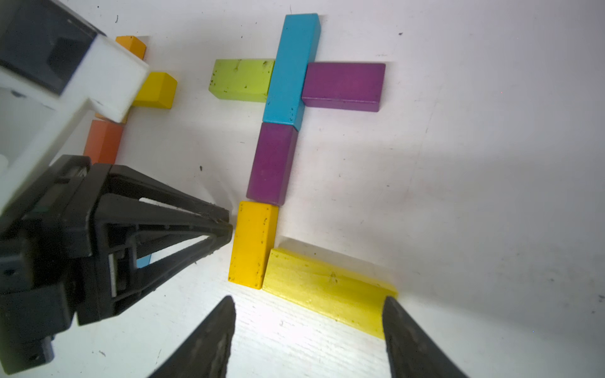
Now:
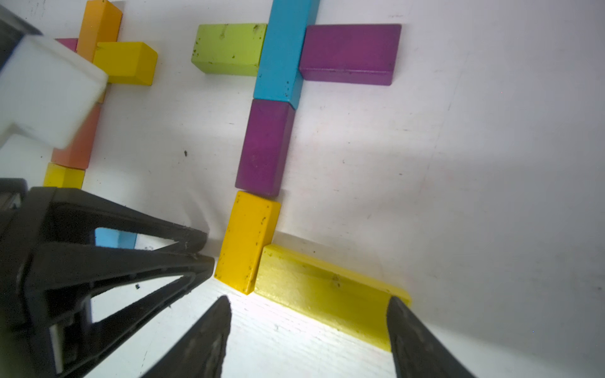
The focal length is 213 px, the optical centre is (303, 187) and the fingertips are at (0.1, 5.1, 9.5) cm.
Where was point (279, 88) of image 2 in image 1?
[285, 113]
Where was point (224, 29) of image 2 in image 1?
[238, 63]
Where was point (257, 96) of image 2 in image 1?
[266, 120]
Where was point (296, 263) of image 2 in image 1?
[299, 262]
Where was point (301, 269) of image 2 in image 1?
[304, 268]
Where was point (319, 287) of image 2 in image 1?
[319, 283]
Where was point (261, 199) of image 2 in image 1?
[264, 205]
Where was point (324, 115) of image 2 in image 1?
[323, 136]
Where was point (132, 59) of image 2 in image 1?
[156, 86]
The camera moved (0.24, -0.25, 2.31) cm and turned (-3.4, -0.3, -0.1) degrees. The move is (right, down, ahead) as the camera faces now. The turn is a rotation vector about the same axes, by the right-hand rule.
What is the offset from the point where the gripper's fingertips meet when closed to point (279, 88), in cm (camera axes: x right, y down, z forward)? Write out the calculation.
Same point in image 1: (285, 113)
Lens distortion: small
Corrected for the turn = (285, 113) rotated by (3.4, 0.3, 0.1) degrees = (286, 99)
Shift in y = 99 − 88 = 11 px
Pixels from centre = 99 − 187 = -88 px
Depth = (focal length × move down − pixels from centre × move ahead) / shift = (213 × (-0.25) − (-88) × 2.31) / 11 = (-53.25 − (-203.28)) / 11 = 150.03 / 11 = 13.6 cm
Right of the camera ≈ -1.5 cm
Down from the camera ≈ -5.9 cm
Offset = (right, down, depth) − fingertips = (-1.5, -5.9, 13.6) − (0.1, 5.1, 9.5) = (-1.6, -11.0, 4.1) cm
Between the fingers? no
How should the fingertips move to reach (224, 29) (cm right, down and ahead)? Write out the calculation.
Same point in image 1: (238, 63)
Lens distortion: small
Corrected for the turn = (238, 63) rotated by (3.4, 0.3, 0.1) degrees = (237, 46)
Shift in y = 46 − 29 = 17 px
Pixels from centre = 46 − 187 = -141 px
Depth = (focal length × move down − pixels from centre × move ahead) / shift = (213 × (-0.25) − (-141) × 2.31) / 17 = (-53.25 − (-325.71)) / 17 = 272.46 / 17 = 16.0 cm
Right of the camera ≈ -6.0 cm
Down from the camera ≈ -11.1 cm
Offset = (right, down, depth) − fingertips = (-6.0, -11.1, 16.0) − (0.1, 5.1, 9.5) = (-6.1, -16.2, 6.5) cm
Between the fingers? no
